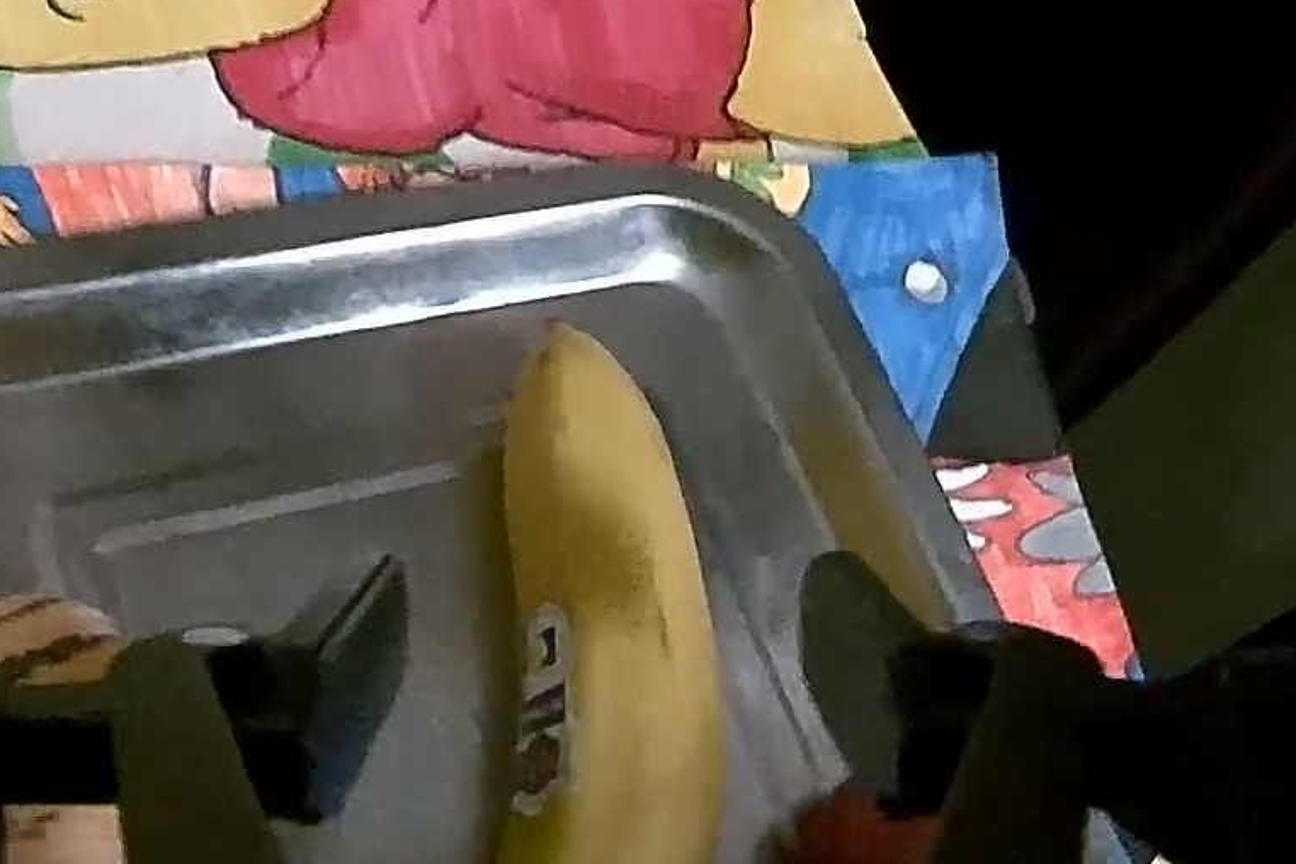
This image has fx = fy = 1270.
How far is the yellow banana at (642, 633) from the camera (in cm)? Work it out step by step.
True size ~ 3.1 cm
Edge pixels: (519, 625), (714, 638)
Size in the image = sqrt((714 - 519)**2 + (638 - 625)**2) = 195 px
Depth = focal length * true size / size in the image = 1270 * 3.1 / 195 = 20.2 cm
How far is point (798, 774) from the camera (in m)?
0.21
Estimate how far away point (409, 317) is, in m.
0.24
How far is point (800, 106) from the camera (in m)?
0.33
